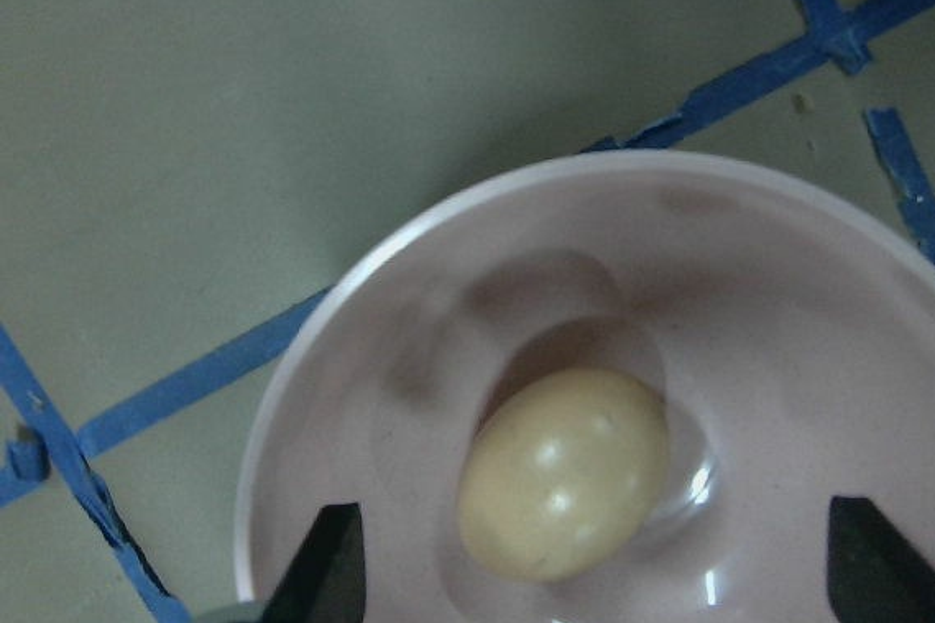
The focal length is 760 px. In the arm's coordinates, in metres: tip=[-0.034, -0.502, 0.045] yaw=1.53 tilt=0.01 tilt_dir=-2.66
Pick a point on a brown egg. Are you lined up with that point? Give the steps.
Brown egg: at (562, 472)
Going straight down, the gripper lands at: (585, 494)
Gap right in the image ≈ -0.005 m
Gap up in the image ≈ 0.005 m
Image right, in the arm's axes = (cos(yaw), sin(yaw)) = (cos(1.53), sin(1.53)) = (0.041, 0.999)
Image up, in the arm's axes = (-sin(yaw), cos(yaw)) = (-0.999, 0.041)
Move = gap right × image right + gap up × image up = -0.005 × (0.041, 0.999) + 0.005 × (-0.999, 0.041) = (-0.005, -0.005) m
New position = tip + move = (-0.034, -0.502) + (-0.005, -0.005) = (-0.039, -0.507) m
Distance to move = √((-0.005)² + (-0.005)²) = 0.007 m
Lined up (within 0.02 m)? 0.007 < 0.02, so yes
